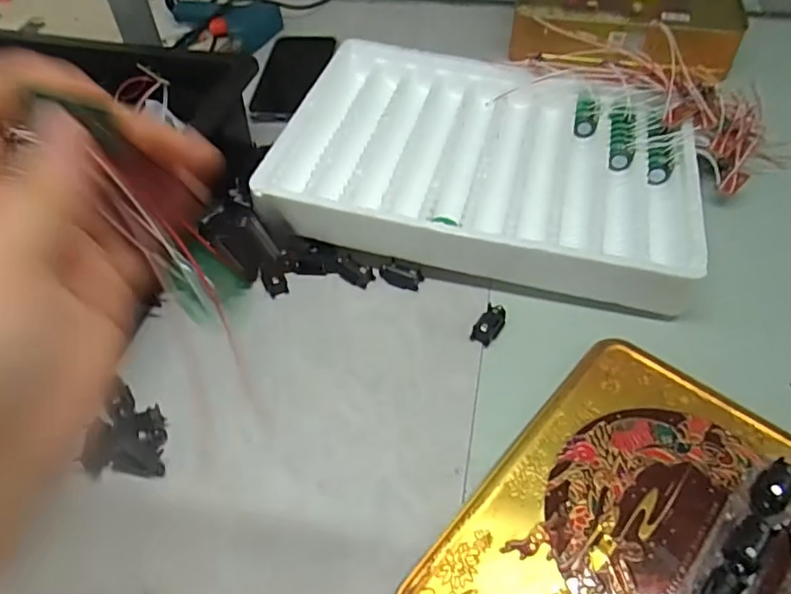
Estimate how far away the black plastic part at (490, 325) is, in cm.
41.7
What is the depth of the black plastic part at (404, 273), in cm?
45.3
